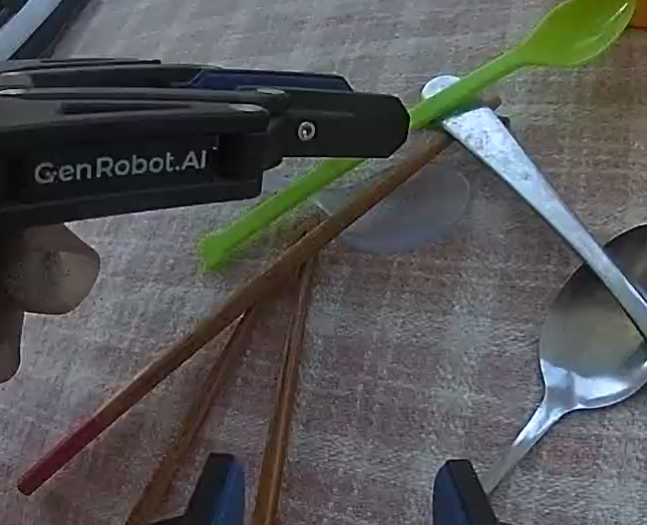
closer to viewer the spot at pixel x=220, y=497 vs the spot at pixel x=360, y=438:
spot at pixel x=220, y=497
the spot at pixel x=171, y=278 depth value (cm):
22.9
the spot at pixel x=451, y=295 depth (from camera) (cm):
17.6
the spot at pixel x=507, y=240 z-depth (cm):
17.7
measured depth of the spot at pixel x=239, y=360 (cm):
19.7
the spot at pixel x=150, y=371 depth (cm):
19.8
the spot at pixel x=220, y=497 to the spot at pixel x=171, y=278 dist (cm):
13.9
